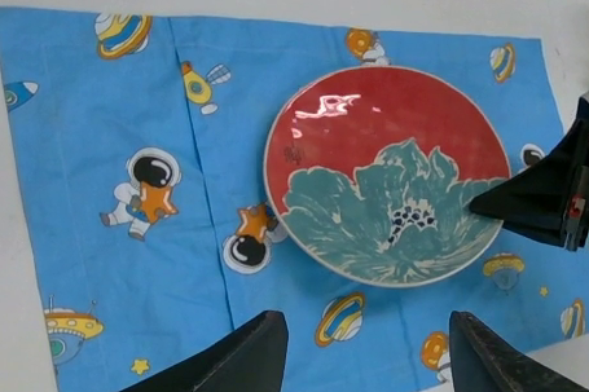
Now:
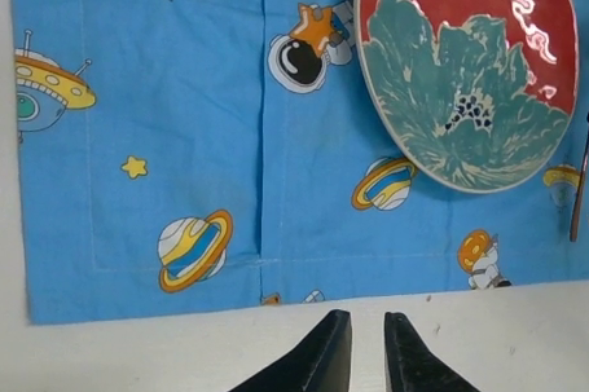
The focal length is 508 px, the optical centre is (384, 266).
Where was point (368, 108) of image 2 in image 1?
[311, 266]
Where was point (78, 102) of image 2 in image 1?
[91, 332]
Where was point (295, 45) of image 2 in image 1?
[242, 240]
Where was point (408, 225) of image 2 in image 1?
[369, 346]
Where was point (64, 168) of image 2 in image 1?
[89, 383]
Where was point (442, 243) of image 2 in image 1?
[403, 352]
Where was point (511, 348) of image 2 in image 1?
out of view
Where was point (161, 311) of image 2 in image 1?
out of view
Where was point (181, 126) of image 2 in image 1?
[168, 326]
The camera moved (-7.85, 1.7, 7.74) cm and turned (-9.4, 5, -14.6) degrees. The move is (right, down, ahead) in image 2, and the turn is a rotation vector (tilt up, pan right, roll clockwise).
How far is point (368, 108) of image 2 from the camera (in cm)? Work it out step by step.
Same point in image 1: (311, 266)
Lens distortion: small
Without the rotation = (311, 266) rotated by (9.4, -5, 14.6) degrees = (277, 157)
Parallax in x = 277 - 368 = -91 px
Pixels from centre = 277 - 384 = -107 px
Depth = (focal length * move right - pixels from centre * move ahead) / parallax = (508 * (-7.85) - (-107) * 7.74) / (-91) = (-3987.8 - (-828.18)) / (-91) = -3159.62 / (-91) = 34.7 cm
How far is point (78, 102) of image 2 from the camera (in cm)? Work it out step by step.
Same point in image 1: (91, 332)
Lens distortion: small
Without the rotation = (91, 332) rotated by (9.4, -5, 14.6) degrees = (31, 164)
Parallax in y = 164 - 102 = 62 px
Pixels from centre = 164 - 266 = -102 px
Depth = (focal length * move down - pixels from centre * move ahead) / parallax = (508 * 1.7 - (-102) * 7.74) / 62 = (863.6 - (-789.48)) / 62 = 1653.08 / 62 = 26.7 cm
